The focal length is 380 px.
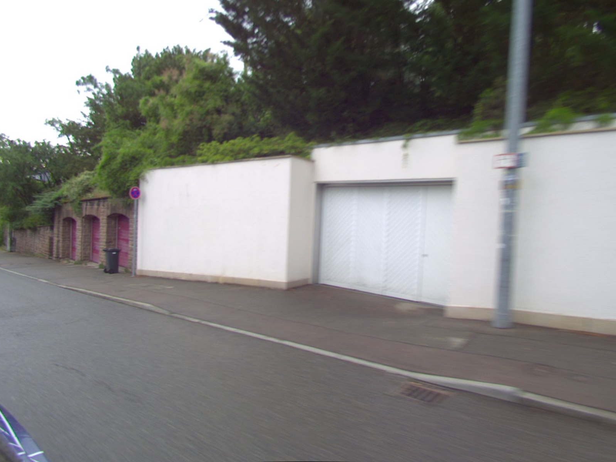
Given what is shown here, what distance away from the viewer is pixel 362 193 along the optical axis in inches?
349

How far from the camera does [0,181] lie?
84.0ft

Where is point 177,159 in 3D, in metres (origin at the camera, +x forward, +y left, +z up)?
(13.10, 4.45, 2.35)

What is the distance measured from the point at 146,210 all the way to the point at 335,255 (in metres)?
7.42

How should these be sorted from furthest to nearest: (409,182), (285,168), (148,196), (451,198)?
(148,196) > (285,168) > (409,182) > (451,198)

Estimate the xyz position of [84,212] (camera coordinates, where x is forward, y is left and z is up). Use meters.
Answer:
(17.94, 10.44, 0.83)

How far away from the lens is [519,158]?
214 inches

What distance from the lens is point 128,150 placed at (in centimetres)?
1417

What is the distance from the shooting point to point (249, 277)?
971cm

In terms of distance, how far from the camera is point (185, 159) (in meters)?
12.8

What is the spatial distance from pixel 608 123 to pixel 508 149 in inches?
57.4

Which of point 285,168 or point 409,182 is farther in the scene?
point 285,168

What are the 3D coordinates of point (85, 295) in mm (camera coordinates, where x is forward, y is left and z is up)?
(10053, 5799, -1652)

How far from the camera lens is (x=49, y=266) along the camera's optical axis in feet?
63.4

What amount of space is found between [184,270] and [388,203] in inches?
261

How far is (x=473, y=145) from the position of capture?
20.3ft

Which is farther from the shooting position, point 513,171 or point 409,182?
point 409,182

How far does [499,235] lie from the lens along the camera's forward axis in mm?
5947

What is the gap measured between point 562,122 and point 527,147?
107 centimetres

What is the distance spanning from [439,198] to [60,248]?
2038 cm

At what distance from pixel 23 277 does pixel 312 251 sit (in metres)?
12.4

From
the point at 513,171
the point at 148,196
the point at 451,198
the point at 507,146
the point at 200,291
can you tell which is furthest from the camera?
the point at 148,196

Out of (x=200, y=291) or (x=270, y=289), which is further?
(x=200, y=291)
